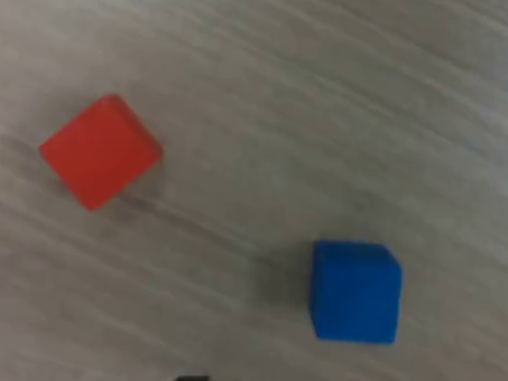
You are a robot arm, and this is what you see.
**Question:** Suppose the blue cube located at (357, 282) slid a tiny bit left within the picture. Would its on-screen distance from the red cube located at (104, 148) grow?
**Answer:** No.

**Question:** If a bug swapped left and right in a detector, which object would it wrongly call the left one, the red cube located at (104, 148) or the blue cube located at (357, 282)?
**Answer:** The blue cube.

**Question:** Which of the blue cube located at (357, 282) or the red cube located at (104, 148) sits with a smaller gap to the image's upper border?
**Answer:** The red cube.

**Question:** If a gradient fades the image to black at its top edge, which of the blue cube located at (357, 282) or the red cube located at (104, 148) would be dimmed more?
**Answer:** The red cube.

